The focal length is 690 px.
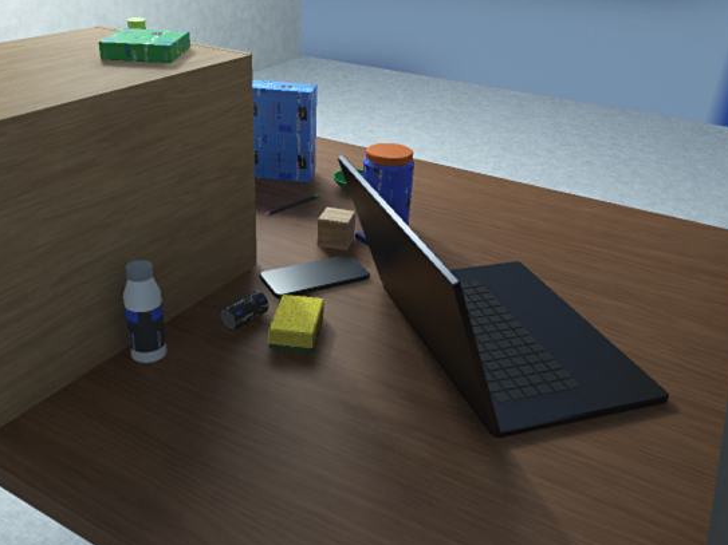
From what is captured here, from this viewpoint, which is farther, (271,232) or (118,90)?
(271,232)

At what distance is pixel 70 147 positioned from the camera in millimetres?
711

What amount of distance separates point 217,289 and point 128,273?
0.220 meters

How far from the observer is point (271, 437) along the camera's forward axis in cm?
74.6

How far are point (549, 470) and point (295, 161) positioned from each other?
84.0cm

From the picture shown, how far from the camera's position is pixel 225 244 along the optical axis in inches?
39.22

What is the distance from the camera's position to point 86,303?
79.2 centimetres

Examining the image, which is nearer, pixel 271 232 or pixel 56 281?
pixel 56 281

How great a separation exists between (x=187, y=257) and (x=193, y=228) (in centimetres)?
4.1

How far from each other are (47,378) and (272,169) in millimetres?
718

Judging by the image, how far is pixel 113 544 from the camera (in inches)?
24.52

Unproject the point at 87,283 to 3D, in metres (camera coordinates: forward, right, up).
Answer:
(0.785, -0.319, -0.012)

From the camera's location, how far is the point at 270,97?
51.79 inches

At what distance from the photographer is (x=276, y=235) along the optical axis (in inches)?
46.34

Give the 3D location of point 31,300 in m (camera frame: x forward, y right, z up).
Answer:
(0.722, -0.354, -0.030)

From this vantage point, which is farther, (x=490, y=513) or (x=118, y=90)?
(x=118, y=90)

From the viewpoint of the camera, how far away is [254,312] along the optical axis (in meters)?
0.926

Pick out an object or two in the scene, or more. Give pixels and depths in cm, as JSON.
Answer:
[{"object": "battery", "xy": [244, 309], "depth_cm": 91.4}, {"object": "phone", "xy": [314, 276], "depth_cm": 104.2}, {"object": "cube", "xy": [335, 228], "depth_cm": 112.3}, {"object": "box", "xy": [145, 46], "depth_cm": 85.1}]
